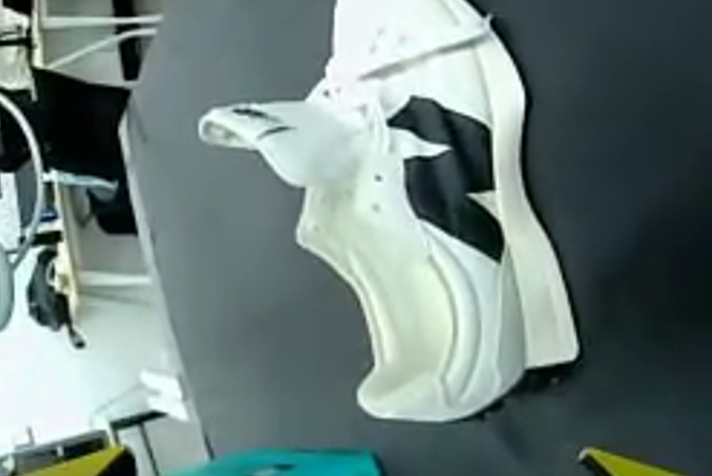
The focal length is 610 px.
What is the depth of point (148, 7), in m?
3.43
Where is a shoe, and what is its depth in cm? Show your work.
Position in the image: (405, 145)
Endpoints: (311, 252), (520, 130)
Size in the image = √((520 - 311)² + (252 - 130)²) = 242 px
Real size ≈ 13.8 cm
Depth = focal length · real size / size in the image = 610 · 13.8 / 242 = 34.8 cm
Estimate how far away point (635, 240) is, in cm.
29.5
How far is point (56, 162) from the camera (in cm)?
206.2
